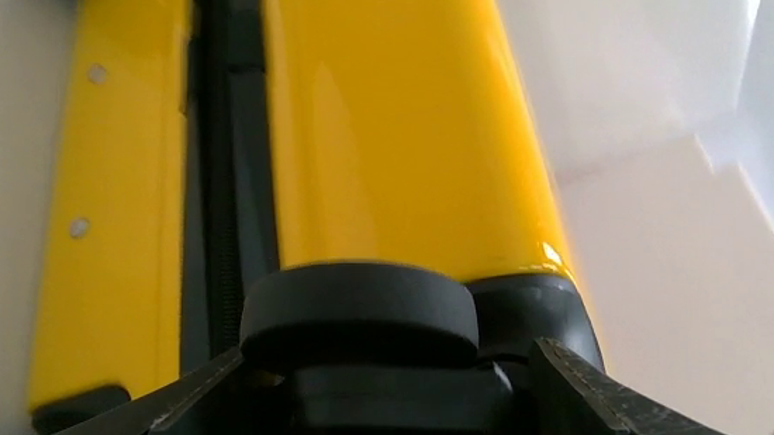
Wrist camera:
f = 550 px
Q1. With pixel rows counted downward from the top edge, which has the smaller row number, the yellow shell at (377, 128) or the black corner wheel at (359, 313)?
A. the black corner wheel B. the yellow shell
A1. B.

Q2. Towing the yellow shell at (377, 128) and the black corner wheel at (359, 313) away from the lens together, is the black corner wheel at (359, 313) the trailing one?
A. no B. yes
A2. B.

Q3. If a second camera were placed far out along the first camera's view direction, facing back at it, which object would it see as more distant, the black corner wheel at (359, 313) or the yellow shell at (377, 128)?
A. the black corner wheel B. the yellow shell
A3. A.

